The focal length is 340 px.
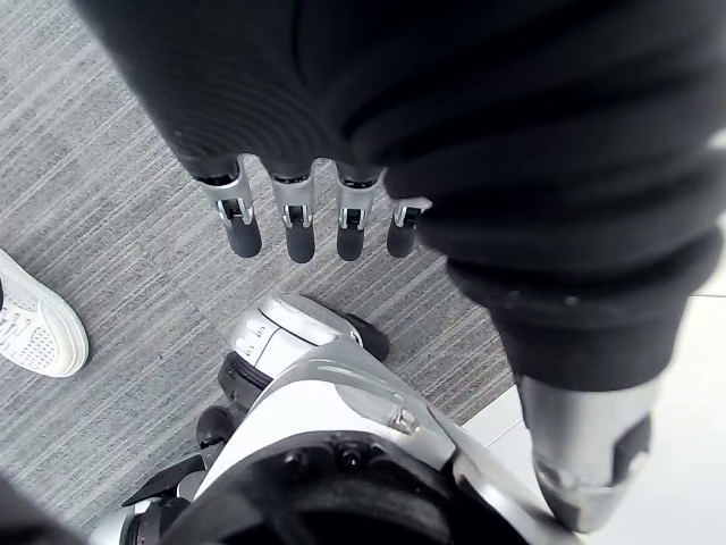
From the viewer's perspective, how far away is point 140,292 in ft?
1.644

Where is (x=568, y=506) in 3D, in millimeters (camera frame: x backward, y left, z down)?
(-93, -53, 60)

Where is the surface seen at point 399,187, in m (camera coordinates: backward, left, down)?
(-0.073, -0.006, -0.020)

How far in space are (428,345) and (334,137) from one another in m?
0.469

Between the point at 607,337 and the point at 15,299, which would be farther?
the point at 15,299

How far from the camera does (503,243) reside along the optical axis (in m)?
0.062

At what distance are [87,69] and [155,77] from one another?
0.572 m

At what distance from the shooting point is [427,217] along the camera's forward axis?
0.238 feet

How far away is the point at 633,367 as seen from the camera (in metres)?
0.064

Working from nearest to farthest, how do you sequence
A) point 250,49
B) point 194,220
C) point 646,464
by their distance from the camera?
point 250,49, point 646,464, point 194,220

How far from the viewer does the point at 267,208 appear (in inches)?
19.35

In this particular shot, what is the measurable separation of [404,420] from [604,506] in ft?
0.188

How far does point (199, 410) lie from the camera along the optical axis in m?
0.529

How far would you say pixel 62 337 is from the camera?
1.554 ft

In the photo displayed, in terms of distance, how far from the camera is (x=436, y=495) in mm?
88

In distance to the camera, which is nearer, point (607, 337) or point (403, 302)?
point (607, 337)

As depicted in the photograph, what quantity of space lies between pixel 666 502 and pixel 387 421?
39.9 centimetres

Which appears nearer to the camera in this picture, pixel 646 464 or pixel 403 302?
pixel 646 464

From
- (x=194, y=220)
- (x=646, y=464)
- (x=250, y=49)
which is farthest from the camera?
(x=194, y=220)

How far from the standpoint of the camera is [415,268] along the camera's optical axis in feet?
1.657

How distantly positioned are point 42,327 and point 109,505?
30.5 centimetres

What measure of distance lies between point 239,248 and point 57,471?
0.634m

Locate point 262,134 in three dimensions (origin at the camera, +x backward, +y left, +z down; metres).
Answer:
(-0.079, 0.025, -0.034)
